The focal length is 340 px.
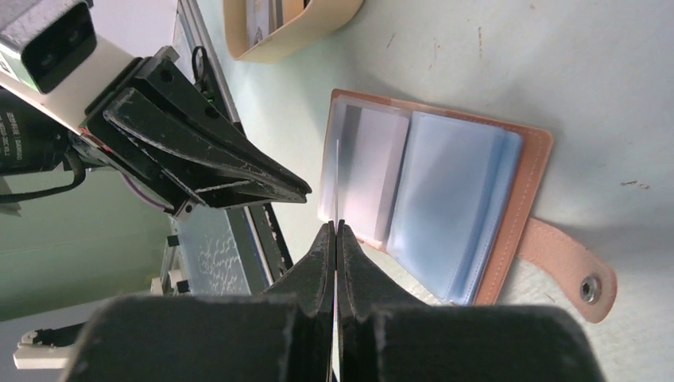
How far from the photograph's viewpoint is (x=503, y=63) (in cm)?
16.8

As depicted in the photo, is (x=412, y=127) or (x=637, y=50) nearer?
(x=637, y=50)

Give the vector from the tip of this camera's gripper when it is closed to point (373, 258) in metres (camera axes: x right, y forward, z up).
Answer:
(0.027, 0.110, -0.034)

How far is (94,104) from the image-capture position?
7.60 inches

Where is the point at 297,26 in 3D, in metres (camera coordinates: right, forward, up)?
(-0.031, 0.249, 0.120)

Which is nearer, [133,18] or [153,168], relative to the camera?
[153,168]

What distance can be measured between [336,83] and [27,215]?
1530 millimetres

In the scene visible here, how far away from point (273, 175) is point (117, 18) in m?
0.646

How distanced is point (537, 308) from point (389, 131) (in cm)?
19.8

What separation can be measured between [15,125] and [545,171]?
29.8 cm

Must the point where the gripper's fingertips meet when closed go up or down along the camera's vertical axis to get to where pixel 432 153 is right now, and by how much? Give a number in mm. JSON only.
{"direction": "up", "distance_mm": 39}

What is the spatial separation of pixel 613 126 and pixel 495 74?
2.29 inches

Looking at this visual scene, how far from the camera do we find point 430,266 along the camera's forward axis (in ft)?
0.653

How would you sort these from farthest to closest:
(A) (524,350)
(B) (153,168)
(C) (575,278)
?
(B) (153,168), (C) (575,278), (A) (524,350)

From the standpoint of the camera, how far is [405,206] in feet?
0.727

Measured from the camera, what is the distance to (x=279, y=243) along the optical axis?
39.2cm

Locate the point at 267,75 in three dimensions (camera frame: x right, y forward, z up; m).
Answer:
(-0.080, 0.380, 0.129)

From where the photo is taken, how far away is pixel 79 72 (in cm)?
18.9

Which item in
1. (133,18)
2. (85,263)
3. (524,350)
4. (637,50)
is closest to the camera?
(524,350)

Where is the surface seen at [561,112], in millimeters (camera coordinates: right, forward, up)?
(97, 149, 34)

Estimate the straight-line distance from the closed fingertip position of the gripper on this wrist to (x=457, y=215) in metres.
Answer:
0.074

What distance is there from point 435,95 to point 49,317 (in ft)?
7.501

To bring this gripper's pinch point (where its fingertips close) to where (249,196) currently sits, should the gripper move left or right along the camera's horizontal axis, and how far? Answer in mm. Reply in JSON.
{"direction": "left", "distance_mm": 63}

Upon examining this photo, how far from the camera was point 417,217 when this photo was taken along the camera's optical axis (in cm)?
21.1

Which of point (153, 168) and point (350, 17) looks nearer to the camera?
point (153, 168)

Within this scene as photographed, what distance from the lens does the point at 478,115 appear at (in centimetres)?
18.0

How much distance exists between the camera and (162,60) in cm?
20.0
